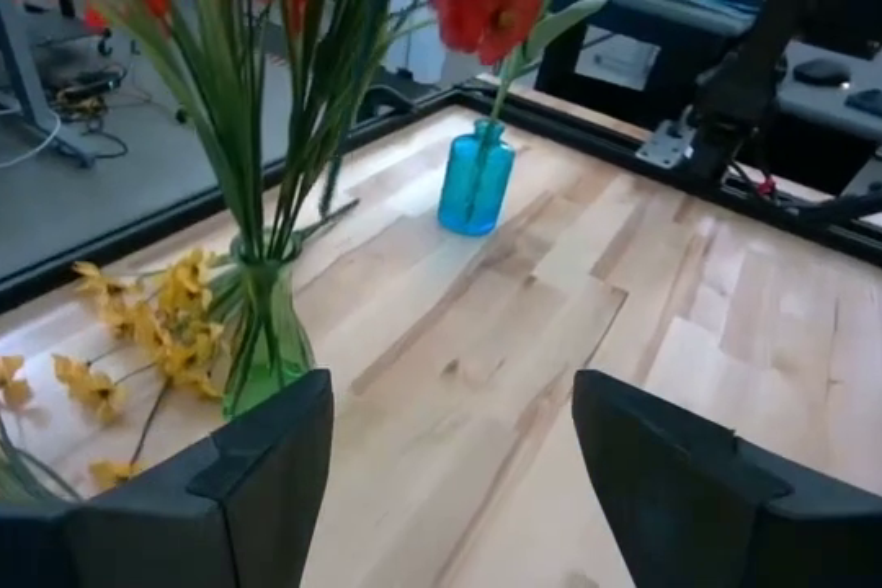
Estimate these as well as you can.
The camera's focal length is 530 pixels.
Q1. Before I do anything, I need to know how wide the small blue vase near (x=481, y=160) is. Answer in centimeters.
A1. 6.2 centimetres

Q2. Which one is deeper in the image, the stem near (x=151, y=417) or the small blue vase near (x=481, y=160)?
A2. the small blue vase

